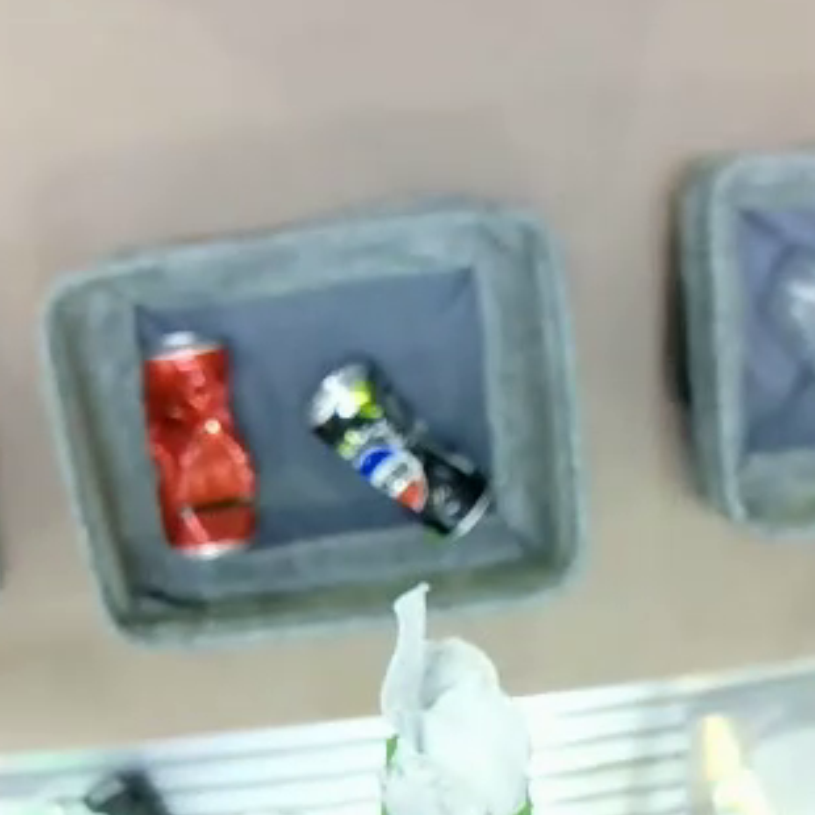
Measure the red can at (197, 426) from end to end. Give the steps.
True size ~ 12.9 cm
Edges: (183, 336), (217, 554)
Apparent size = sqrt((217 - 183)**2 + (554 - 336)**2) = 221 px
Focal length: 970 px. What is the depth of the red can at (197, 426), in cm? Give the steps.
Distance from the camera = focal length * true size / apparent size = 970 * 12.9 / 221 = 56.6 cm
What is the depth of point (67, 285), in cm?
47.8
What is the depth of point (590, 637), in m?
0.643
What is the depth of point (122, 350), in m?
0.562
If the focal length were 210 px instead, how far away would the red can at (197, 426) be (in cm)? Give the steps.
Distance from the camera = focal length * true size / apparent size = 210 * 12.9 / 221 = 12.3 cm
